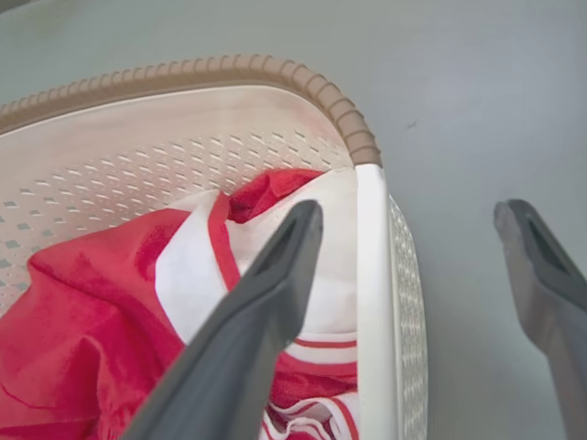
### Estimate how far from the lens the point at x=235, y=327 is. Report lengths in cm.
It's 7.7 cm away.

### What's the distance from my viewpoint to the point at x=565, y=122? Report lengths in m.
The point at x=565, y=122 sits about 0.230 m away.

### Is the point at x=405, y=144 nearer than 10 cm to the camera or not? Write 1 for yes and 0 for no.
0

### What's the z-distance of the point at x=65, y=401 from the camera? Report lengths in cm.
The point at x=65, y=401 sits about 23.8 cm away.

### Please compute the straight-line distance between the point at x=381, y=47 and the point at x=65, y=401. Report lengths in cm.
Estimated: 26.5 cm.

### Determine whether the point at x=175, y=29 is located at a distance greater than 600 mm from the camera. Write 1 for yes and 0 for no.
0

